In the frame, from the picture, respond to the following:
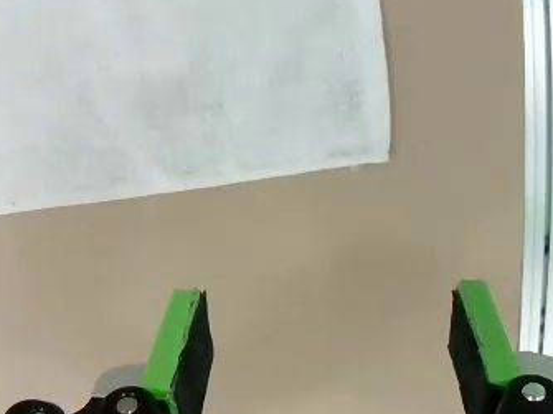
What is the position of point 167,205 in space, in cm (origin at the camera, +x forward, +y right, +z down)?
(43.0, -7.9, -0.1)

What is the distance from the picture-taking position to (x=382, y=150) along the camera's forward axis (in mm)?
411

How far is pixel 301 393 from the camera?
485 millimetres

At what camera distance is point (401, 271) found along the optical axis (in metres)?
0.44

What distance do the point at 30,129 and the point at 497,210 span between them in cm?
35.0

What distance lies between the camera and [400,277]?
44.5cm

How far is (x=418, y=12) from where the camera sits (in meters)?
0.38

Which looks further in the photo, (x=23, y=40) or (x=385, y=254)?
(x=385, y=254)

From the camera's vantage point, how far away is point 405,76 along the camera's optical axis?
0.40m

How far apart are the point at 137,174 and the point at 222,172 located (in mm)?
61

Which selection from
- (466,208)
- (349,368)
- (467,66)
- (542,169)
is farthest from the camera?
(542,169)

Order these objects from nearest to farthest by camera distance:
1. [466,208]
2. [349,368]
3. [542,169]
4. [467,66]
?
[467,66] → [466,208] → [349,368] → [542,169]

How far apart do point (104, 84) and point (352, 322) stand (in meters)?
0.26

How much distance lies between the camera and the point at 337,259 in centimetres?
44.1

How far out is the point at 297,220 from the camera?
431mm

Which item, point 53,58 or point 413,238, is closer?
point 53,58

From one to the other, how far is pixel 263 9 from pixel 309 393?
1.006 feet

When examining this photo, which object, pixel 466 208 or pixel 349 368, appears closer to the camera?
pixel 466 208

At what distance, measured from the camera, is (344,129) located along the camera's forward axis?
0.41m

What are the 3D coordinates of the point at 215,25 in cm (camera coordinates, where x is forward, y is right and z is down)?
(38.5, -4.2, -12.0)

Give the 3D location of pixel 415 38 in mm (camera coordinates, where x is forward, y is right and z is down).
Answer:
(385, 93, -113)

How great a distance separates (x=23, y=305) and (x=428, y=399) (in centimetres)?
34.7

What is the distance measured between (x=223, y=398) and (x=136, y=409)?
40.6 centimetres
